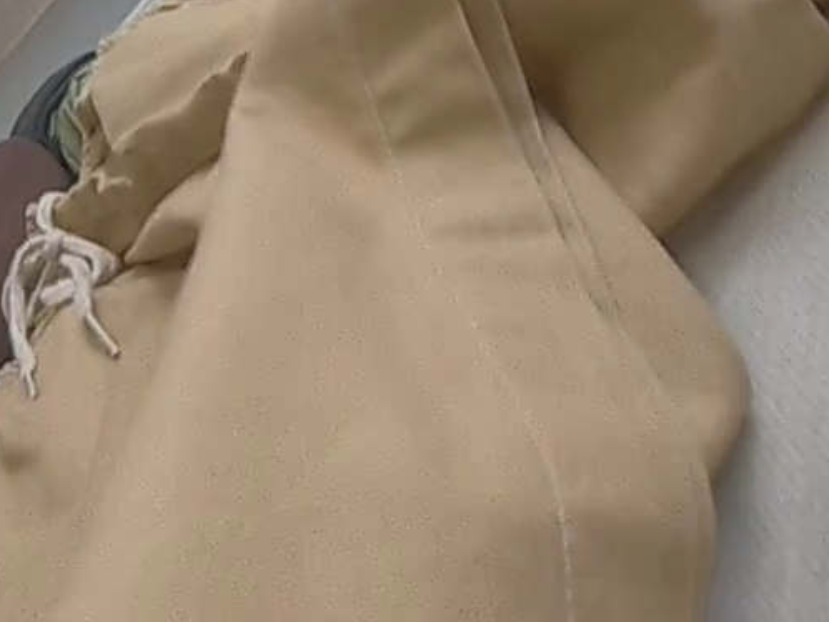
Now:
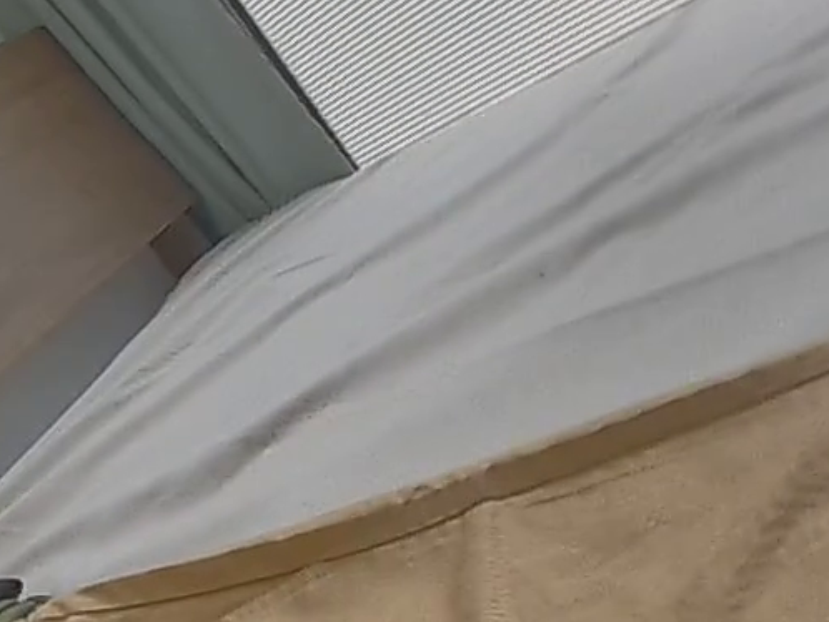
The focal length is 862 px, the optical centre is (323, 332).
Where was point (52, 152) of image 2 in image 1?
out of view
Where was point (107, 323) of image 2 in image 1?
out of view
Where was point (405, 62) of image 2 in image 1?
out of view
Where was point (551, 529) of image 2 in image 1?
out of view
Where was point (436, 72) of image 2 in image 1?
out of view
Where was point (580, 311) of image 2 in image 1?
out of view
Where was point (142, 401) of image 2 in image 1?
out of view
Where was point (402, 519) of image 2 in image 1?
out of view
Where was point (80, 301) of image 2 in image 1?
out of view
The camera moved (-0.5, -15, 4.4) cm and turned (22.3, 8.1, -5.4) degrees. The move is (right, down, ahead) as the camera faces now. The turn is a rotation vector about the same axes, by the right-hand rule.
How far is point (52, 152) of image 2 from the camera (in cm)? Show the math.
In image 1: out of view, so can't triangulate
Depth by eye ≈ 126.1 cm
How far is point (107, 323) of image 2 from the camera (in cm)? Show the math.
In image 1: out of view, so can't triangulate
Depth by eye ≈ 124.7 cm
